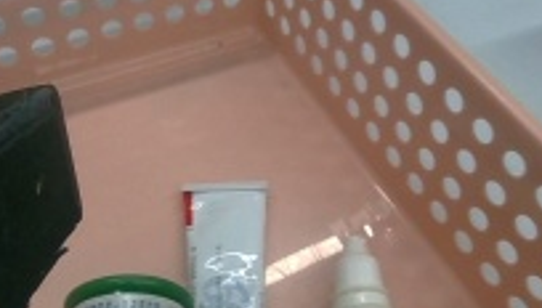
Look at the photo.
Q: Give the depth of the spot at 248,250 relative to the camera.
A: about 21.7 cm
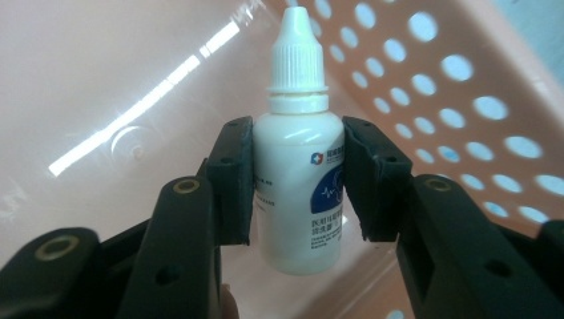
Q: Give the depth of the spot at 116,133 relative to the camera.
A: about 13.9 cm
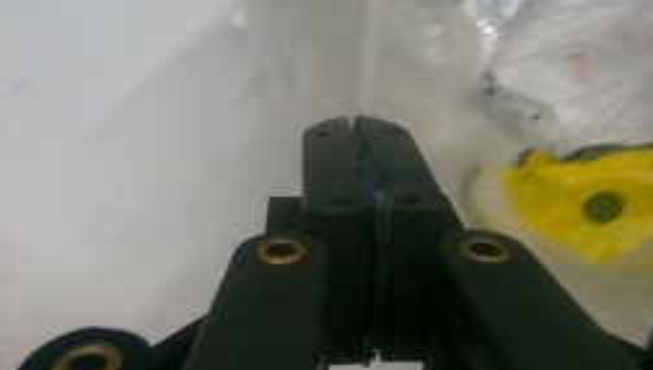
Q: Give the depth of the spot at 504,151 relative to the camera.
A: about 21.6 cm
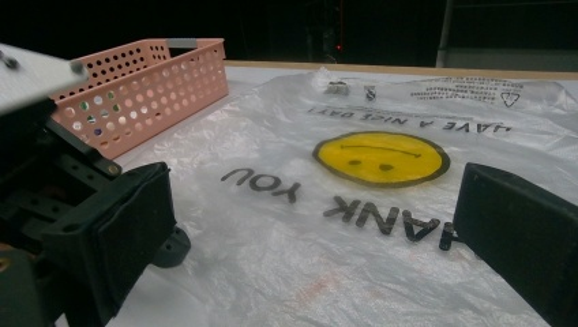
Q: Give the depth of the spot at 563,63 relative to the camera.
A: about 128.7 cm
